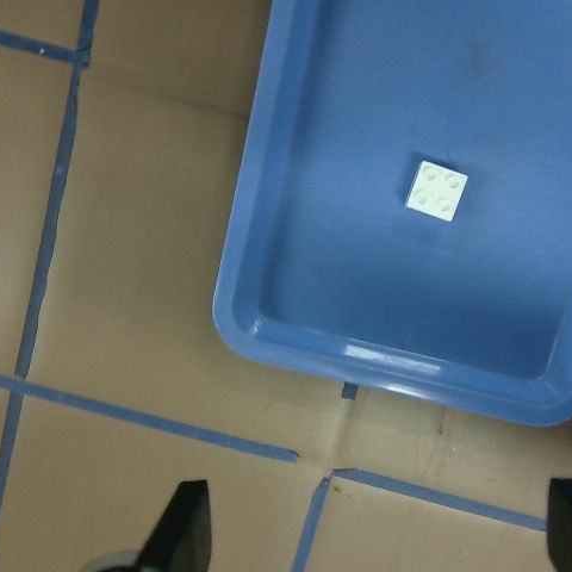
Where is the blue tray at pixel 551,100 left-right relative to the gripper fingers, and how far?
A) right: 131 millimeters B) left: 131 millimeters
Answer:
A) right: 131 millimeters
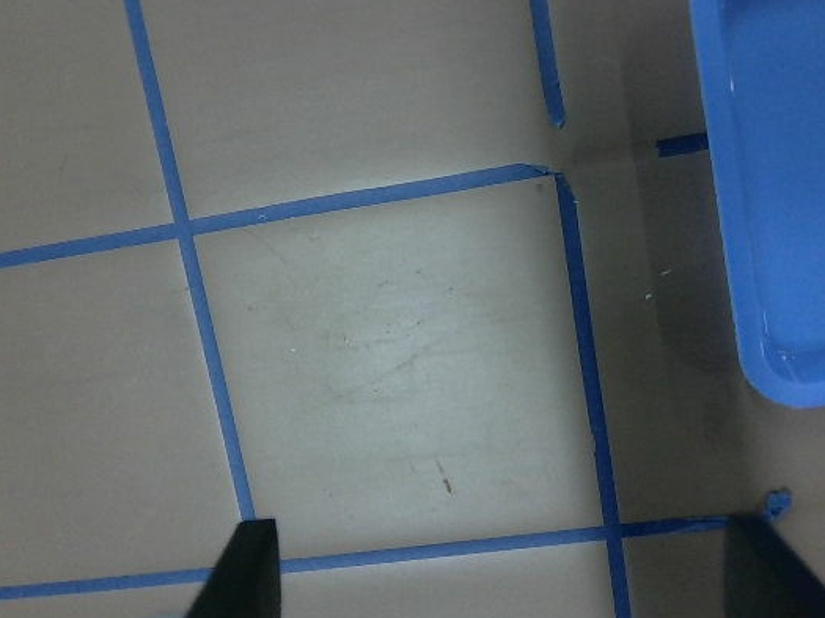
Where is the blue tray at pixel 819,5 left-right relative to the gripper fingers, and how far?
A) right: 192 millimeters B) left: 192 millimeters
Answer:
A) right: 192 millimeters
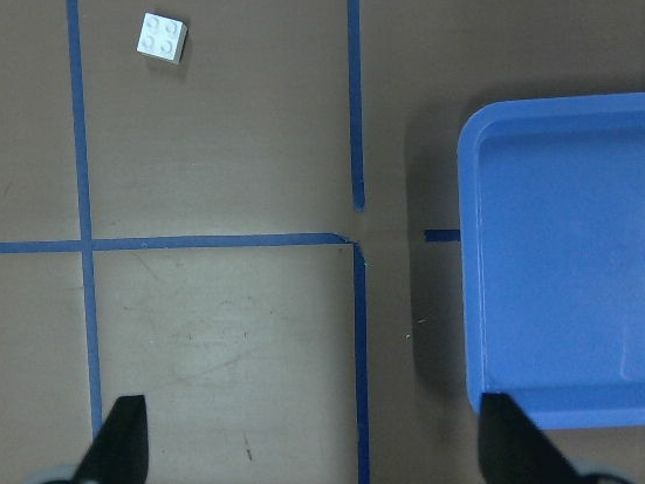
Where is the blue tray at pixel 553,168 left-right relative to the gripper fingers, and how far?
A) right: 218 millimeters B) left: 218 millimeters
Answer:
A) right: 218 millimeters
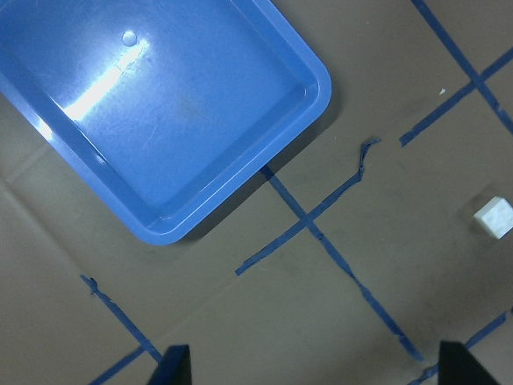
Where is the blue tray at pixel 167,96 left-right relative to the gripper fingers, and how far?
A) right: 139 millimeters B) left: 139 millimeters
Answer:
B) left: 139 millimeters
